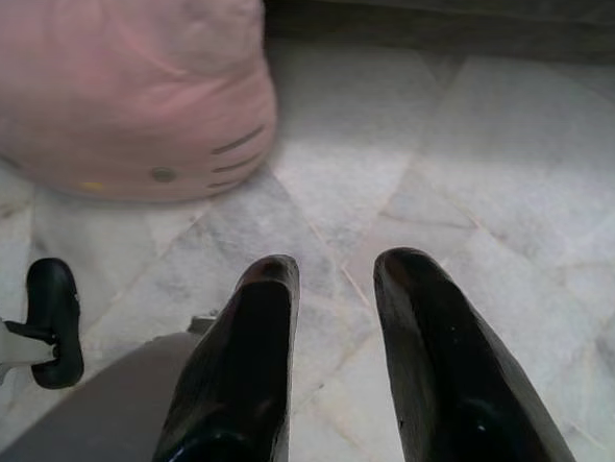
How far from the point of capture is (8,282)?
24.89 inches

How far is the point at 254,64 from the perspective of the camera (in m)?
0.44

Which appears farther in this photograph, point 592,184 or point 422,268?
point 592,184

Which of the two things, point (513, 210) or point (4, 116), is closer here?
point (4, 116)

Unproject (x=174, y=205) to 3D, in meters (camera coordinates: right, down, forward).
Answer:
(-0.204, -0.038, 0.637)

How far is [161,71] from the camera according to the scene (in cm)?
38.9

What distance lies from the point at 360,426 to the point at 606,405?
0.38 m

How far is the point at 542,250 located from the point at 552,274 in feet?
0.13

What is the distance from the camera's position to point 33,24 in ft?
1.21

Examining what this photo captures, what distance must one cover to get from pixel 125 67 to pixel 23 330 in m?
0.38

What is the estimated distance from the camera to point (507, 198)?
2.138ft

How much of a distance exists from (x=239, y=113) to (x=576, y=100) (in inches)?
21.57

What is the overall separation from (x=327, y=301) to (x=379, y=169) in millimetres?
218

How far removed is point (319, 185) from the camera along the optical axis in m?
0.65

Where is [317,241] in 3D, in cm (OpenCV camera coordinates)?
(1.4, 1.6, 64.2)

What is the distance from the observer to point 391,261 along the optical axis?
9.3 cm

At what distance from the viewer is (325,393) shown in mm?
634

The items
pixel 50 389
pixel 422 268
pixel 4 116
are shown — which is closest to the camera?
pixel 422 268

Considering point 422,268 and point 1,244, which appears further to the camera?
point 1,244

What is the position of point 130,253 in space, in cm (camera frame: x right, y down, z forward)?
(-27.0, 3.5, 63.5)

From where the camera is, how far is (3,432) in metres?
0.62

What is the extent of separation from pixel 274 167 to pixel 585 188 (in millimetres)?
485

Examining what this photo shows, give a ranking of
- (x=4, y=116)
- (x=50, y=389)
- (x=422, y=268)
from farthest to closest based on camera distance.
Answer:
(x=50, y=389)
(x=4, y=116)
(x=422, y=268)
